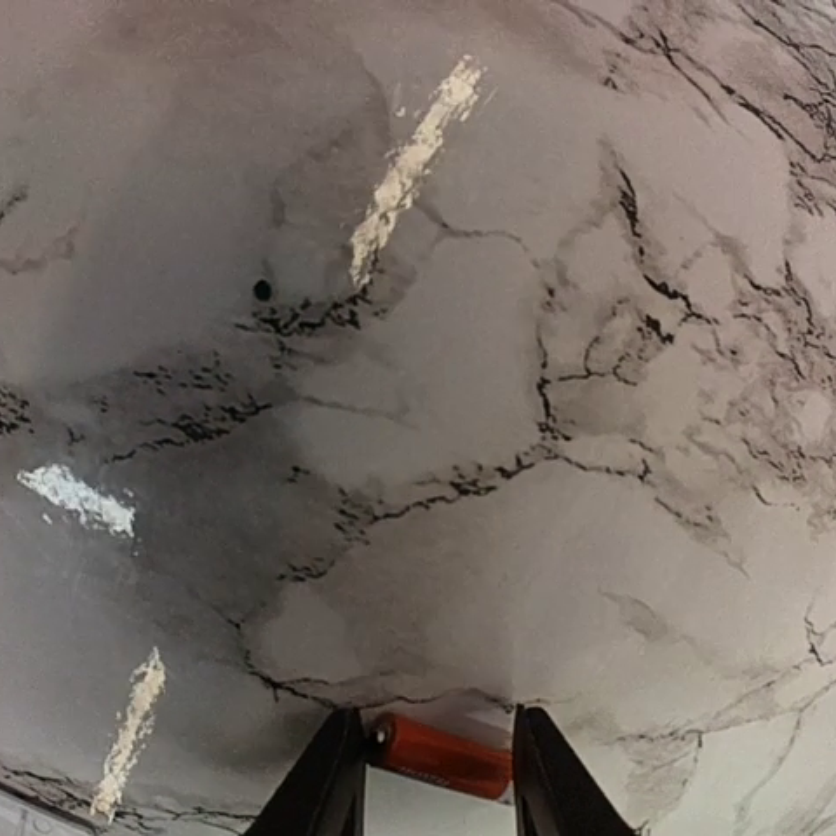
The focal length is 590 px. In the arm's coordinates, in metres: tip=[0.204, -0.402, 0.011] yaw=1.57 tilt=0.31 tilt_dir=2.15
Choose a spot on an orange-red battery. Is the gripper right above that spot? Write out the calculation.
Orange-red battery: at (441, 755)
Where the gripper would land: (433, 723)
Error right in the image ≈ 0.001 m
Error up in the image ≈ -0.007 m
Image right, in the arm's axes = (cos(yaw), sin(yaw)) = (cos(1.57), sin(1.57)) = (0.001, 1.000)
Image up, in the arm's axes = (-sin(yaw), cos(yaw)) = (-1.000, 0.001)
Move = error right × image right + error up × image up = 0.001 × (0.001, 1.000) + (-0.007) × (-1.000, 0.001) = (0.007, 0.001) m
New position = tip + move = (0.204, -0.402) + (0.007, 0.001) = (0.211, -0.401) m
Length of the move = √(0.007² + 0.001²) = 0.007 m
Lined up (within 0.02 m)? 0.007 < 0.02, so yes
